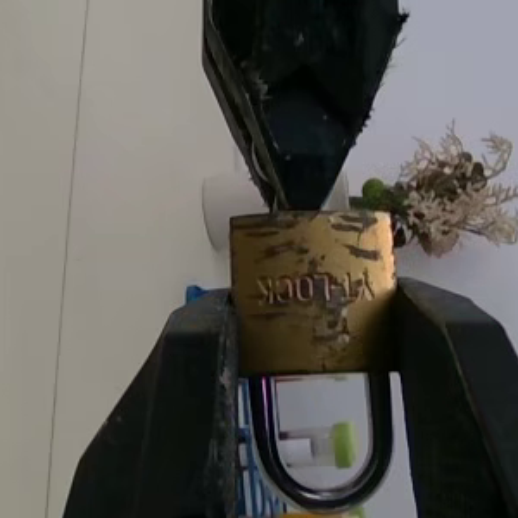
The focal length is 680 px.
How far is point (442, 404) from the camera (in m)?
0.075
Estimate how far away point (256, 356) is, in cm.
9.7
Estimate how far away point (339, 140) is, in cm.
10.4
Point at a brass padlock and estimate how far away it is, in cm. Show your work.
Location: (315, 280)
Endpoints: (233, 295), (394, 290)
Size in the image = √((394 - 233)² + (295 - 290)²) = 161 px
Real size ≈ 2.3 cm
Distance from the camera = focal length · real size / size in the image = 680 · 2.3 / 161 = 9.7 cm
